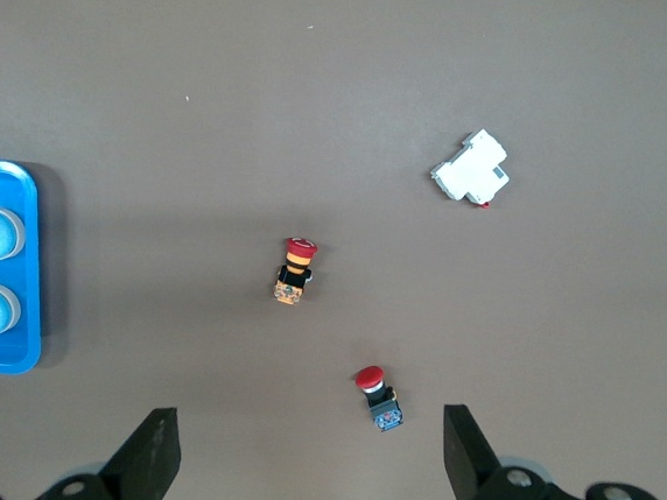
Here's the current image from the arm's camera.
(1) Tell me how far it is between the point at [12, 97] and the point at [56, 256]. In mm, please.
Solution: Around 196 millimeters.
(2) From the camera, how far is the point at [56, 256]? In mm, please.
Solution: About 572 millimeters.
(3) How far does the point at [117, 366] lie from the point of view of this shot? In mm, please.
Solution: It's 598 millimeters away.
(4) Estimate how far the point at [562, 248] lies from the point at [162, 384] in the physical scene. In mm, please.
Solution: It comes to 551 millimeters.
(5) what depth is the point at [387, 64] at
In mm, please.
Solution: The camera is 530 millimeters from the point at [387, 64].
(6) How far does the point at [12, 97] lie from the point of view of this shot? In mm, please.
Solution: That's 537 millimeters.
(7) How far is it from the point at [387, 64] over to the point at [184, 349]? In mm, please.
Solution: Estimated: 439 millimeters.
